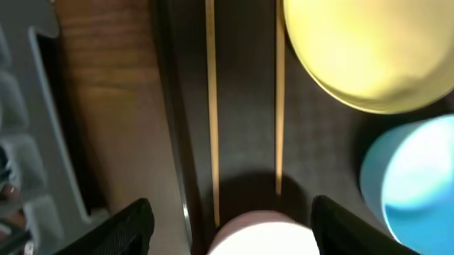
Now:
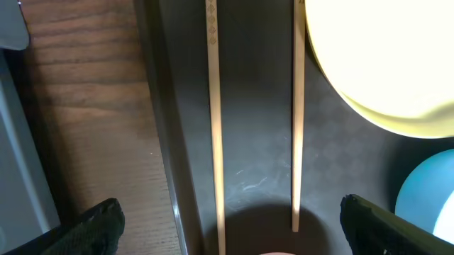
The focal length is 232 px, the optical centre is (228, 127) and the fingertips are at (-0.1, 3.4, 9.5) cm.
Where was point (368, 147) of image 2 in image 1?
[337, 123]
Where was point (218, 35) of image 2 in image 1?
[214, 28]
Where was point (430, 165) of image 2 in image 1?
[383, 140]
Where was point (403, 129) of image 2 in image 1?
[364, 107]
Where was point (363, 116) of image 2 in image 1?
[332, 95]
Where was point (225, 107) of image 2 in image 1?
[221, 92]
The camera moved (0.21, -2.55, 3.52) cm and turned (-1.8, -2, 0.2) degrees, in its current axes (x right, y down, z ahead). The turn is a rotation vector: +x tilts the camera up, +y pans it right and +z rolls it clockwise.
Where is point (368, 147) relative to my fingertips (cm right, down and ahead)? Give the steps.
In image 1: (337, 123)
Lens distortion: small
Corrected for the turn = (337, 123) rotated by (1.8, 2, -0.2) degrees = (347, 115)
Disparity in y = 115 - 147 = -32 px
Pixels from centre = 115 - 127 = -12 px
Depth = (focal length × move down - pixels from centre × move ahead) / disparity = (232 × (-2.55) - (-12) × 3.52) / (-32) = (-591.6 - (-42.24)) / (-32) = -549.36 / (-32) = 17.2 cm
Right of the camera = (x - centre x) × depth / focal length = (368 - 228) × 17.2 / 232 = 10.4 cm
Down from the camera = (y - centre y) × depth / focal length = (147 - 127) × 17.2 / 232 = 1.5 cm
Offset = (right, down, depth) - fingertips = (10.4, 1.5, 17.2) - (-0.1, 3.4, 9.5) = (10.5, -1.9, 7.7) cm
Would closing now pinch that exact spot? no
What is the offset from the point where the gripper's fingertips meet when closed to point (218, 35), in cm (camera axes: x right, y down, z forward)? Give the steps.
In image 1: (214, 28)
Lens distortion: small, but there's too little parallax to triangulate reliably
Depth ≈ 15.8 cm
Right of the camera = (x - centre x) × depth / focal length = (218 - 228) × 15.8 / 232 = -0.7 cm
Down from the camera = (y - centre y) × depth / focal length = (35 - 127) × 15.8 / 232 = -6.3 cm
Offset = (right, down, depth) - fingertips = (-0.7, -6.3, 15.8) - (-0.1, 3.4, 9.5) = (-0.6, -9.7, 6.3) cm
Would closing now pinch that exact spot? no
